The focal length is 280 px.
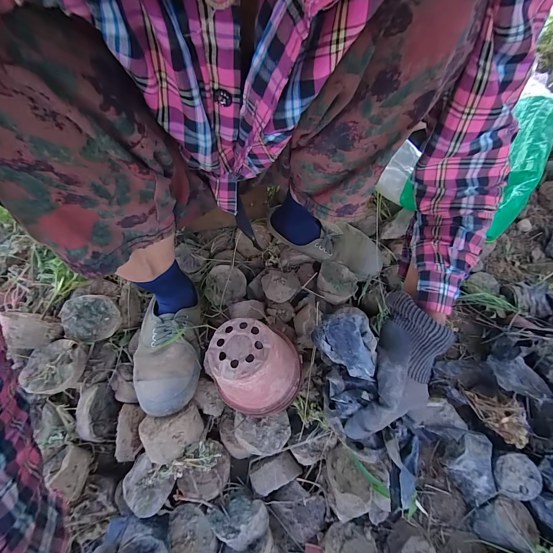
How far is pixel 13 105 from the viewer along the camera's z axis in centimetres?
12.8

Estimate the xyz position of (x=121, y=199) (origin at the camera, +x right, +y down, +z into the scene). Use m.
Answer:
(-0.105, -0.052, 0.191)

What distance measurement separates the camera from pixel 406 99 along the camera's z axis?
185mm

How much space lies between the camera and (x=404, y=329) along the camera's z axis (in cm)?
27.9

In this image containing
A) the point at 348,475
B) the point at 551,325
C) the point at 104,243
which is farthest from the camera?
the point at 551,325

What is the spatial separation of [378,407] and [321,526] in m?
0.215

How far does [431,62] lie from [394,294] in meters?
0.196

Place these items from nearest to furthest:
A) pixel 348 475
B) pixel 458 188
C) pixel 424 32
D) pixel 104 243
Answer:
pixel 424 32
pixel 104 243
pixel 458 188
pixel 348 475

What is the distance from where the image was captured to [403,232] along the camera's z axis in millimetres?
498

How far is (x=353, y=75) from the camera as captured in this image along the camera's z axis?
170 millimetres

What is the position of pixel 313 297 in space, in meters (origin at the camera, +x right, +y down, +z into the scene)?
(0.064, 0.037, 0.469)

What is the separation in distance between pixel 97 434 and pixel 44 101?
40.3cm

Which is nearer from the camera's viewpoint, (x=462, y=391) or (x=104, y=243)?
(x=104, y=243)

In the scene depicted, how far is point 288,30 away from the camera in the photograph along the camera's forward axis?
0.458 feet

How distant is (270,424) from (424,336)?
0.766ft

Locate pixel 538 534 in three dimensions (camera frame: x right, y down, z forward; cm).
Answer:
(32.8, 32.3, 32.9)

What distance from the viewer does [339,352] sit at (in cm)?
27.5

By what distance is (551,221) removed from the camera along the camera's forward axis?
24.76 inches

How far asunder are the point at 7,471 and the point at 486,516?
0.518m

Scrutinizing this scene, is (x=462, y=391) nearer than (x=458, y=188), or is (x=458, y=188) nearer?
(x=458, y=188)

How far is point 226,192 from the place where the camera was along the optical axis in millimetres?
358

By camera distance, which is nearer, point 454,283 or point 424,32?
point 424,32

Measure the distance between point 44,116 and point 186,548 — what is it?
0.461m
